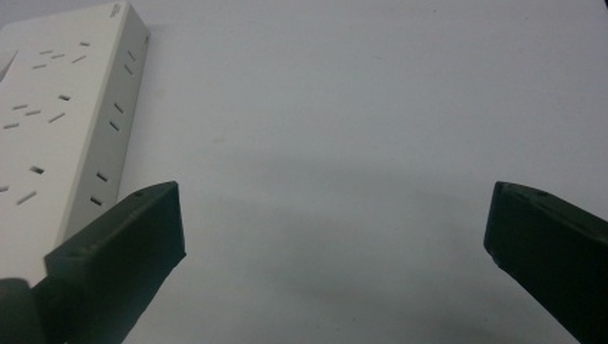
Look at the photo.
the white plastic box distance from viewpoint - 16.5 centimetres
